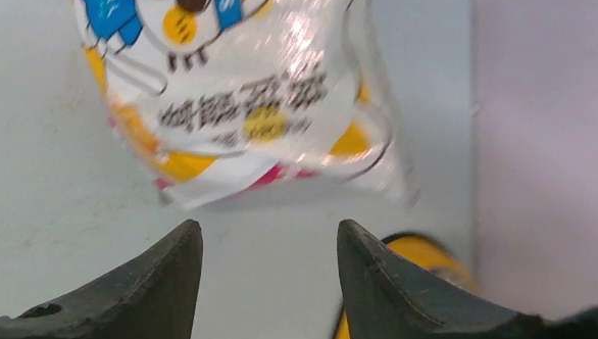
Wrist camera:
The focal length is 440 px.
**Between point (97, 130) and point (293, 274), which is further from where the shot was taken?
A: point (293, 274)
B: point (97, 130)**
A: point (293, 274)

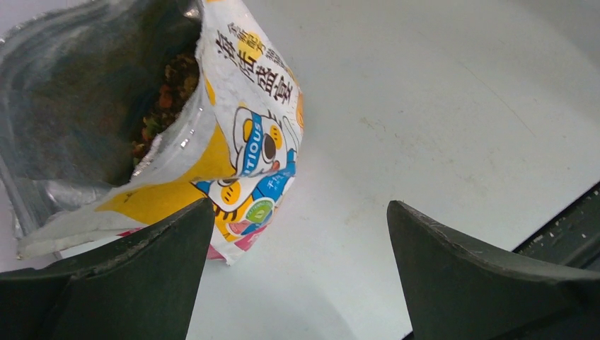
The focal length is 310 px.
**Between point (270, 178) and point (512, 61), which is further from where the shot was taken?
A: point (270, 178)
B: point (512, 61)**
B: point (512, 61)

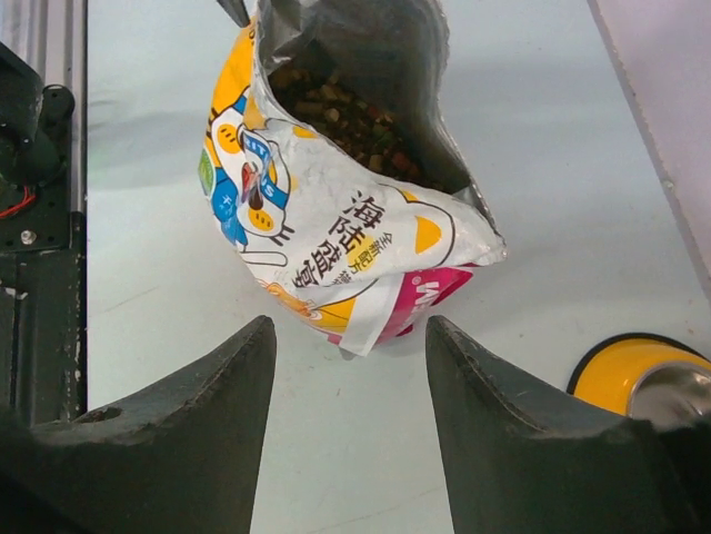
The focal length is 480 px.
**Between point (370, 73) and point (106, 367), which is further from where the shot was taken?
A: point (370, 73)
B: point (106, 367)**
B: point (106, 367)

